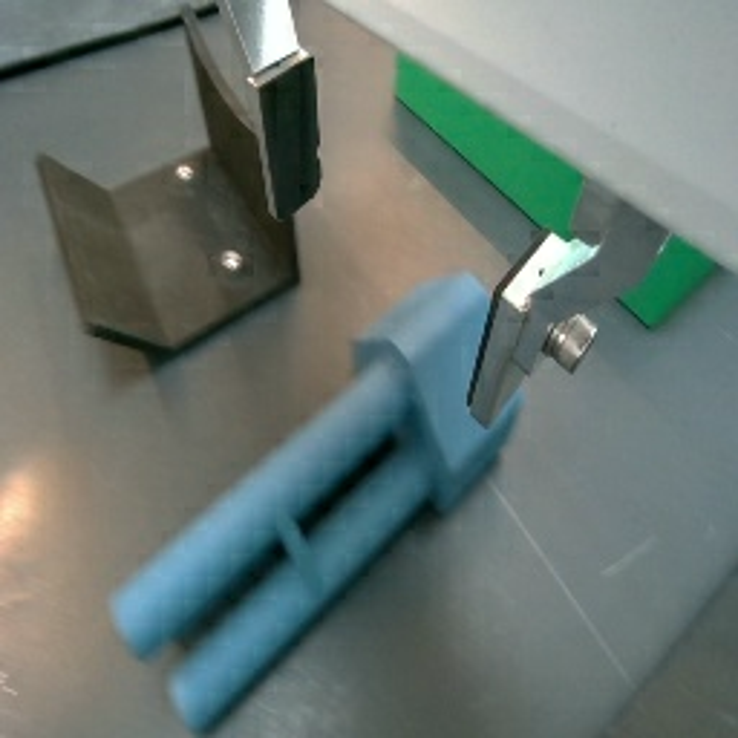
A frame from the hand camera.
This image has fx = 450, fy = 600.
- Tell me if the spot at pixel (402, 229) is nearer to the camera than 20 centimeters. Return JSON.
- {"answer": false}
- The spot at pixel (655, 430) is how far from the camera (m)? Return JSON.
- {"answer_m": 0.215}
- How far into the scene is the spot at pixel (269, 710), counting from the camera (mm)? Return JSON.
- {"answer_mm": 161}
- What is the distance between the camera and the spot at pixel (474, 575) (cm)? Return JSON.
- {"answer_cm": 18.3}
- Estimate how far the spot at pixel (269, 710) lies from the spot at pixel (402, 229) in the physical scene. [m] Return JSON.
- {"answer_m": 0.208}
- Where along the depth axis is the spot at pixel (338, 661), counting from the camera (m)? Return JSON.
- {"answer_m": 0.168}
